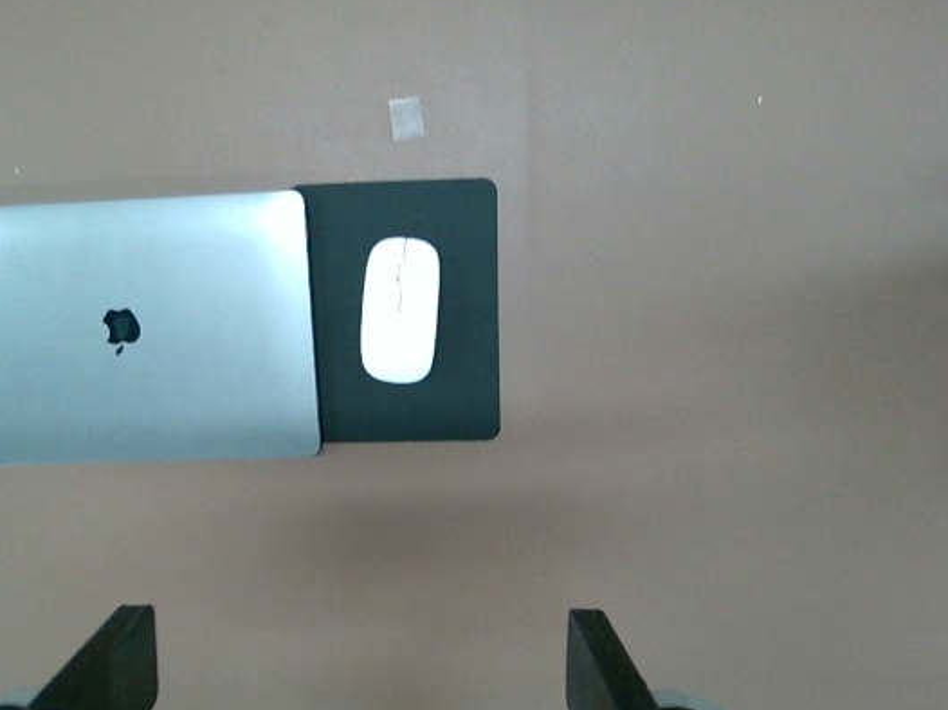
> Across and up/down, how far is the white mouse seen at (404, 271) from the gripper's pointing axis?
right by 0.7 cm; up by 9.8 cm
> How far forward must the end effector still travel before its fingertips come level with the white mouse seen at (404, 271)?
roughly 38.9 cm
